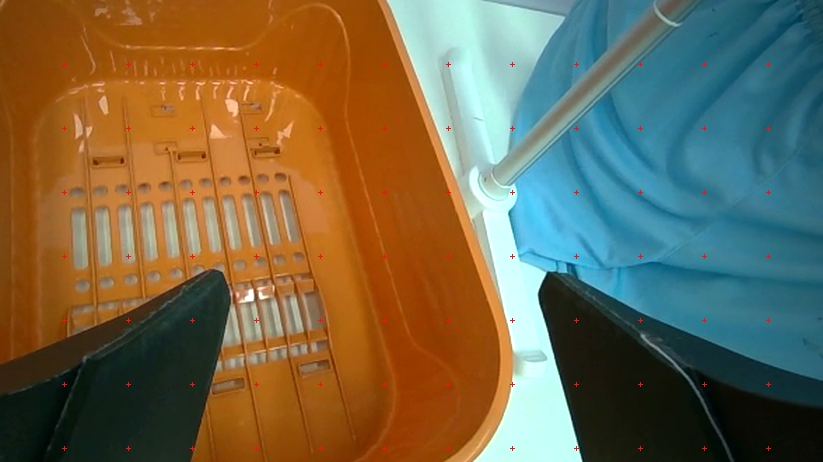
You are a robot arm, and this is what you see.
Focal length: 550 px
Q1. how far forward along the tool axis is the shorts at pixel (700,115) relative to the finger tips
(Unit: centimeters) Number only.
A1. 26

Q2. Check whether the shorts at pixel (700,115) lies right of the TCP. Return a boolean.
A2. True

